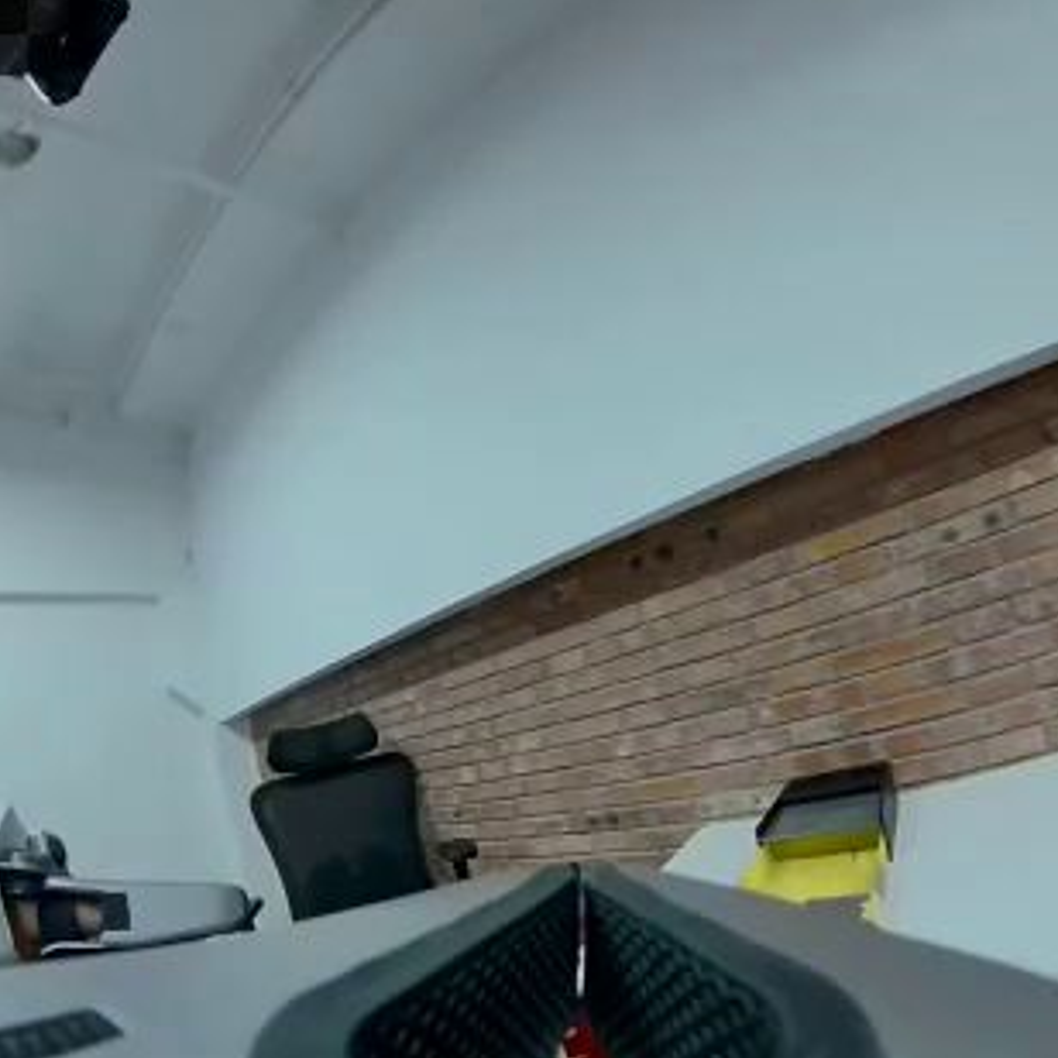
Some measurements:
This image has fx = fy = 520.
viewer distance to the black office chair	1.44 meters
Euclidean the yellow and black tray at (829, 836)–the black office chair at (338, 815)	1.39 meters
